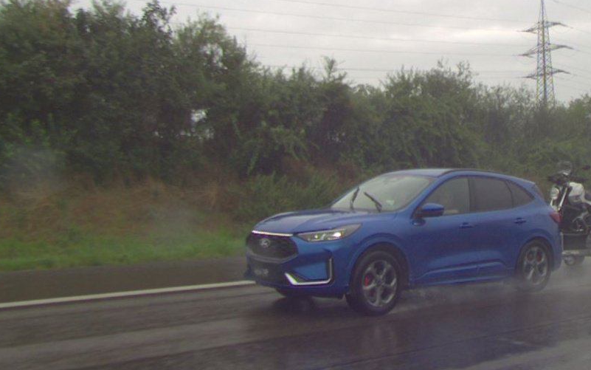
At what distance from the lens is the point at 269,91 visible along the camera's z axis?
22411mm

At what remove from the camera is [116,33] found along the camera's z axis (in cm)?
1973

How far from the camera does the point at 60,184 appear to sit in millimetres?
17900

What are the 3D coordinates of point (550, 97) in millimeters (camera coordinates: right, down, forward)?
(10997, -3634, 30365)

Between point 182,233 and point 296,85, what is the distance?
7.07 m

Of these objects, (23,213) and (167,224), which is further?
(167,224)

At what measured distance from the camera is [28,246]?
1530 cm

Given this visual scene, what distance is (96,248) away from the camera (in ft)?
48.3

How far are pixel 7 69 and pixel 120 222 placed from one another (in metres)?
4.24

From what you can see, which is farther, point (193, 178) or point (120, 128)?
point (120, 128)

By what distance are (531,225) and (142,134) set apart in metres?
12.2

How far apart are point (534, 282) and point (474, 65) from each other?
66.1ft

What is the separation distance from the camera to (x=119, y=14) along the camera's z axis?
2049 centimetres

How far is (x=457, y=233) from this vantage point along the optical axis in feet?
28.2

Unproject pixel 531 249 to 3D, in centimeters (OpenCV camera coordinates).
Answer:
(311, 82, 936)

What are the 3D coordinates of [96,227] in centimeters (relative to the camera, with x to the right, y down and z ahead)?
(-424, 89, 1666)

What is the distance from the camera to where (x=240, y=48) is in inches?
860

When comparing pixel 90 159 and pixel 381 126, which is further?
pixel 381 126

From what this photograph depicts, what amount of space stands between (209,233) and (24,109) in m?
5.46

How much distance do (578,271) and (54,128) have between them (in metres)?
12.7

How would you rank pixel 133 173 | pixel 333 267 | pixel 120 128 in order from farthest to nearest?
1. pixel 120 128
2. pixel 133 173
3. pixel 333 267

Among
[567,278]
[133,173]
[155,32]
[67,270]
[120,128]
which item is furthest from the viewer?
[120,128]

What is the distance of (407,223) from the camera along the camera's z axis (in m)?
8.22
